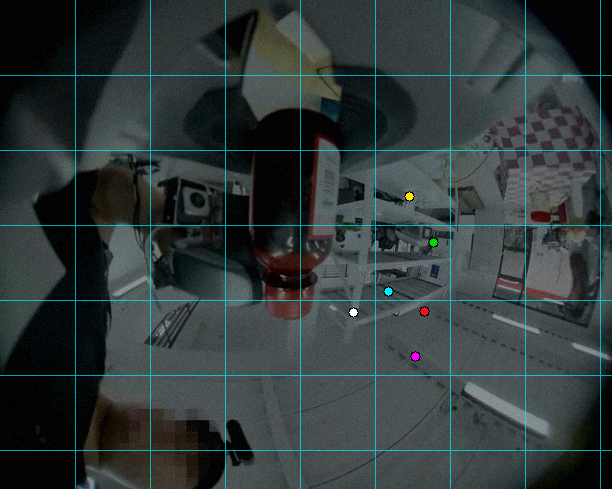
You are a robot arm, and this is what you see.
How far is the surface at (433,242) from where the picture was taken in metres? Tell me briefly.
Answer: I'd say 4.00 m.
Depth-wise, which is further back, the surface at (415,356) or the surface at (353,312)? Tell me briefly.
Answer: That would be the surface at (415,356).
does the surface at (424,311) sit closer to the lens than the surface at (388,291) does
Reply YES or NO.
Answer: NO
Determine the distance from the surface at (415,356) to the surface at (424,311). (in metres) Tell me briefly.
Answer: It comes to 1.65 m.
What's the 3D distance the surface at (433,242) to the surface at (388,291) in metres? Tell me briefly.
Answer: Around 4.30 m, point to point.
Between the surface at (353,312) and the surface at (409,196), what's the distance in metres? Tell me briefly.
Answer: Approximately 1.80 m.
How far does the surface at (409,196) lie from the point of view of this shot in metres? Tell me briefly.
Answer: I'd say 1.68 m.
